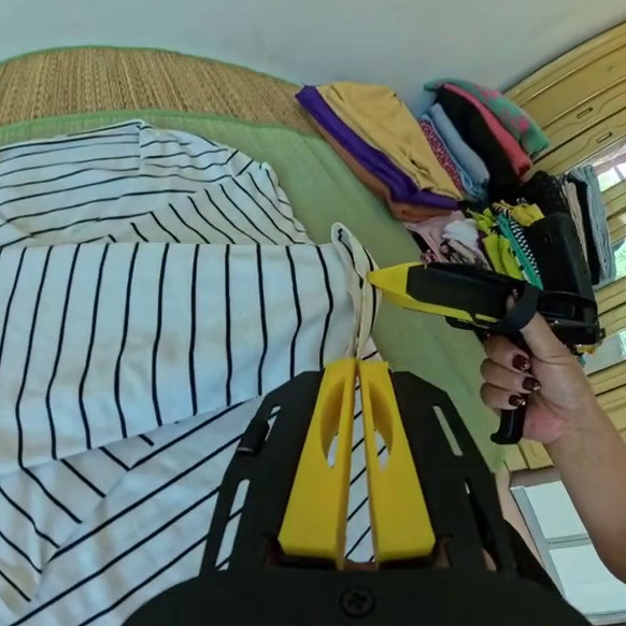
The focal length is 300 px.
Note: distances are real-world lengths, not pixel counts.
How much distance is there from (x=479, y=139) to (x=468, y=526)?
1695 millimetres

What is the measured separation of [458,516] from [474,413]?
77.3cm

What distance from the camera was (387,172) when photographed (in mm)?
823

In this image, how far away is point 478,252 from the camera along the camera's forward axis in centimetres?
82.9

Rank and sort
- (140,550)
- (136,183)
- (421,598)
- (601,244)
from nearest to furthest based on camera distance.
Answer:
(421,598), (140,550), (136,183), (601,244)

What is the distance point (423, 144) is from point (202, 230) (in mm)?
907

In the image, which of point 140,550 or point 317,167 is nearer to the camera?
point 140,550

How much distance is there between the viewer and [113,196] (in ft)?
1.315

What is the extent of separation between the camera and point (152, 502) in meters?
0.252

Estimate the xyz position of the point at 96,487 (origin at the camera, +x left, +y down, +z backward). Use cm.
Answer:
(23.1, 16.2, -23.3)

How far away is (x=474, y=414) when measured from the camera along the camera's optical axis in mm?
684

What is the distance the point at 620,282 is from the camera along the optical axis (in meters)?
1.273

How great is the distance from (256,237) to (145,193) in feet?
0.651

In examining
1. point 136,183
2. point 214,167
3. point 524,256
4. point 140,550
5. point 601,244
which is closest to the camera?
point 140,550

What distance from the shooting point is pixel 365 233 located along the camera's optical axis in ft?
2.588

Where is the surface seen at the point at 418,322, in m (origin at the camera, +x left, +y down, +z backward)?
(-0.270, 0.018, -0.745)

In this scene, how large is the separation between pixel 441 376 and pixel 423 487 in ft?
2.277

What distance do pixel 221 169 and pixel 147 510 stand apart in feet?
1.866

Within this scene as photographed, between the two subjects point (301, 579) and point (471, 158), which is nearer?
point (301, 579)

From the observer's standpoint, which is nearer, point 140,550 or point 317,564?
point 317,564

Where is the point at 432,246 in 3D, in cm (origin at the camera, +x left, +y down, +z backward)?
(-37.5, -22.3, -91.8)

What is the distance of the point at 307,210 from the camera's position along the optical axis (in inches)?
27.40

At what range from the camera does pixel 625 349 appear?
1338mm
